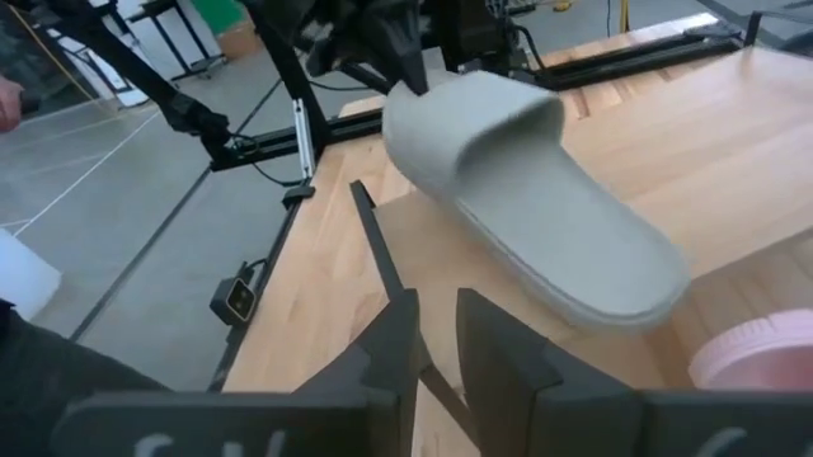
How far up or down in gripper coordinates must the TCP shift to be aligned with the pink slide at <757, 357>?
0.105m down

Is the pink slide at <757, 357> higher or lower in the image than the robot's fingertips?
Lower

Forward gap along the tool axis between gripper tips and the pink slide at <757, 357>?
About 0.111m

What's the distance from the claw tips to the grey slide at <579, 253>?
About 0.162m

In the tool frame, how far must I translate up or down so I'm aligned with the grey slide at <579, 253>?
0.041m down

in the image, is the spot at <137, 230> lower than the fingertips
No

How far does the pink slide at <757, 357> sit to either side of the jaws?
0.207m right

